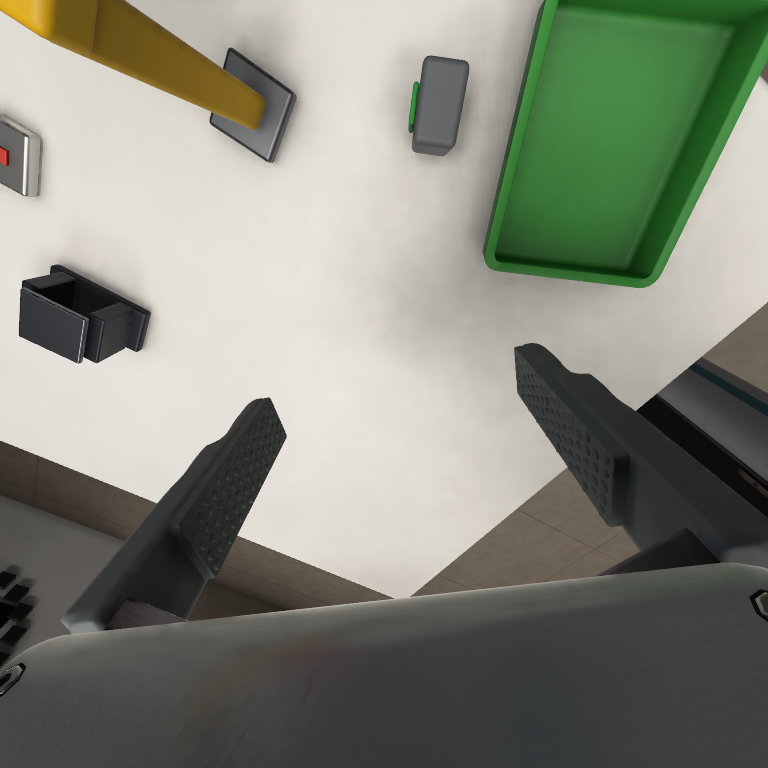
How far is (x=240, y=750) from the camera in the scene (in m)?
0.03

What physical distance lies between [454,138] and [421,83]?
0.04m

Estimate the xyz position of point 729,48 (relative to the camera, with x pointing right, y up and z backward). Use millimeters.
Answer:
(224, 218, -218)

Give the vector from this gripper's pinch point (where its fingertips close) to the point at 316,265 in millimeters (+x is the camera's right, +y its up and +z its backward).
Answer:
(-65, 113, -161)

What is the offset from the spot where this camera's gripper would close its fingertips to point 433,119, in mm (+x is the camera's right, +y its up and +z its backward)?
(27, 168, -62)

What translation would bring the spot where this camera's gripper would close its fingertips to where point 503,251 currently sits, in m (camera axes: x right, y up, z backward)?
(0.100, 0.119, -0.143)

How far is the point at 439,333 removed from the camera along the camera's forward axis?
13.10 inches

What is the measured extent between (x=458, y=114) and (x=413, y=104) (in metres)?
0.03

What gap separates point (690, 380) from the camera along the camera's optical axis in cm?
59.7

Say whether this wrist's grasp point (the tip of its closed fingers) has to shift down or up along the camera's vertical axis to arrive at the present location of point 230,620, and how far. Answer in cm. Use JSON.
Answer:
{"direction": "down", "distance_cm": 2.9}

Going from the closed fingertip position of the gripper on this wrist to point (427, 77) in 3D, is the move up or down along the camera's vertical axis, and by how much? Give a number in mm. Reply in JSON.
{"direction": "up", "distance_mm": 186}

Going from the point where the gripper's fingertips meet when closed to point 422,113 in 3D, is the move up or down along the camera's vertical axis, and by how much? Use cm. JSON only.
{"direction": "up", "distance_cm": 17.1}

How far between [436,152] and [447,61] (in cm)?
5.1

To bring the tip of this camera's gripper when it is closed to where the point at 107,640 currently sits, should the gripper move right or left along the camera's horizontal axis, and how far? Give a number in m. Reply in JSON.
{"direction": "left", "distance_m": 0.044}

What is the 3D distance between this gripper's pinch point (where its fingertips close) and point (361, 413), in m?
0.24

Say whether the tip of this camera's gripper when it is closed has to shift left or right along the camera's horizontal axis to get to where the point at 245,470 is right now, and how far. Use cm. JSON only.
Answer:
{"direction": "left", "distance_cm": 5.2}

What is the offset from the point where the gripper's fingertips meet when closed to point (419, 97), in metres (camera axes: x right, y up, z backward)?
(0.018, 0.179, -0.058)

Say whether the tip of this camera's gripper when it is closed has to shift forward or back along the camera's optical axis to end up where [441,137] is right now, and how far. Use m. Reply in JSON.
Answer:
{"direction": "forward", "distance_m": 0.066}

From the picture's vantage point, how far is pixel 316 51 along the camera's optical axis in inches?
9.31

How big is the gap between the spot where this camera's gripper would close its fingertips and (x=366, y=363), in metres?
0.21
